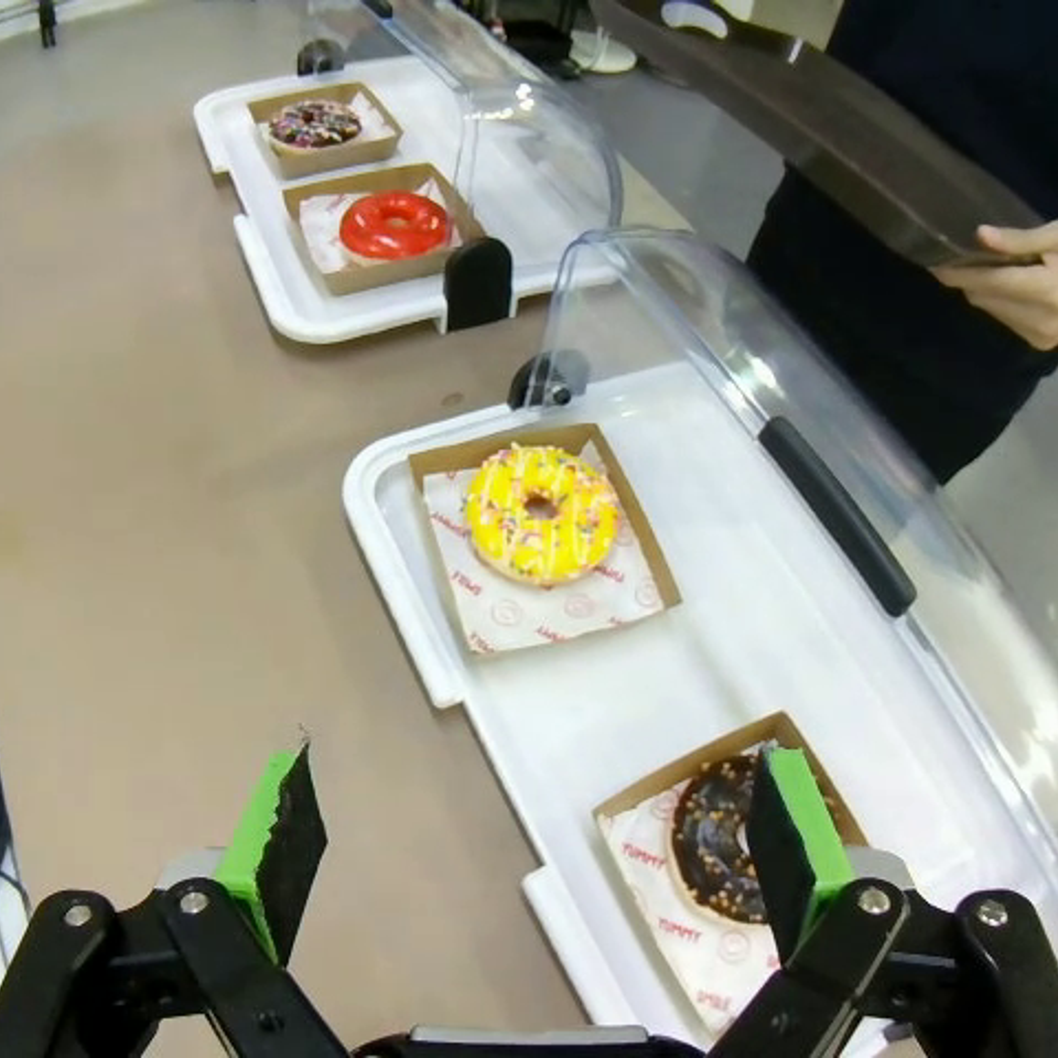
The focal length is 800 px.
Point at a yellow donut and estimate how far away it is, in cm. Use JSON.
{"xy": [543, 512], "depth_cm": 48.0}
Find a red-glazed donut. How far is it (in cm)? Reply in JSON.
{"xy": [391, 225], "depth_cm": 61.1}
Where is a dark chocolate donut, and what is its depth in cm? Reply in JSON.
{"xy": [715, 805], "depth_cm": 38.3}
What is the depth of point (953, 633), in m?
0.290
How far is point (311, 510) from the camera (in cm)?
49.8
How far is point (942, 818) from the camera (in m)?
0.424
